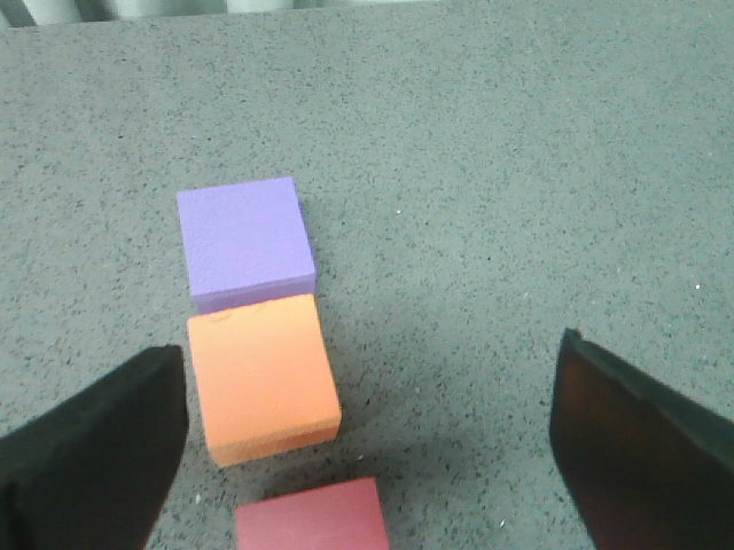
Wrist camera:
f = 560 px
(1) Please tell me the depth of the spot at [423, 472] as seen from the camera. (in mm) Answer in JSON.
Solution: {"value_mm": 296}
(2) Identify whichever of the spot at [80, 493] and the spot at [90, 143] lies farther from the camera. Answer in JSON.
Solution: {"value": "spot at [90, 143]"}
(3) Tell me how far into the scene the spot at [328, 518] sits, measured from the camera. (in mm) Answer in JSON.
Solution: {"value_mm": 228}
(4) camera to the spot at [100, 531] longer than camera to the spot at [380, 360]? Answer in JSON.
Solution: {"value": false}
(5) How far off is the spot at [131, 323] from whoever took this picture? (in mm) Answer in JSON.
Solution: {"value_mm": 318}
(6) For the log: distance between the spot at [90, 143] and the spot at [131, 323]? (in mm) Answer in JSON.
Solution: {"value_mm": 133}
(7) Roughly how far is the spot at [328, 518] from the spot at [80, 493] in the actual scene? (in mm) Answer in JSON.
Solution: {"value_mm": 175}
